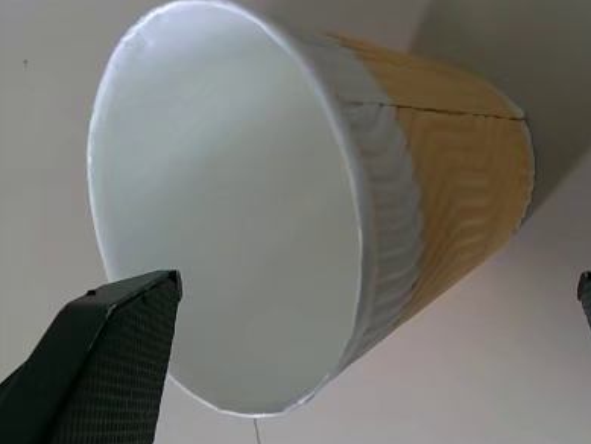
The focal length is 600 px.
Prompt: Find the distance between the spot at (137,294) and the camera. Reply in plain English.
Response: About 8.6 centimeters.

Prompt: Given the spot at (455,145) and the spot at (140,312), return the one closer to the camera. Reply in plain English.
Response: It looks like the spot at (140,312) is nearer.

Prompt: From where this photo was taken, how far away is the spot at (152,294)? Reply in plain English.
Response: The depth is 9.0 centimeters.

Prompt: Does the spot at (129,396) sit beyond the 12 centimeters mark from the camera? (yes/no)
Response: No.

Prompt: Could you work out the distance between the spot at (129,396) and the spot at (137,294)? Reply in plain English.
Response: roughly 1.4 centimeters

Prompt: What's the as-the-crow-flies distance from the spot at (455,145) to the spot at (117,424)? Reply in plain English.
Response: Approximately 7.5 centimeters.

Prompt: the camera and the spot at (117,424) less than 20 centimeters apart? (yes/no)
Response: Yes.

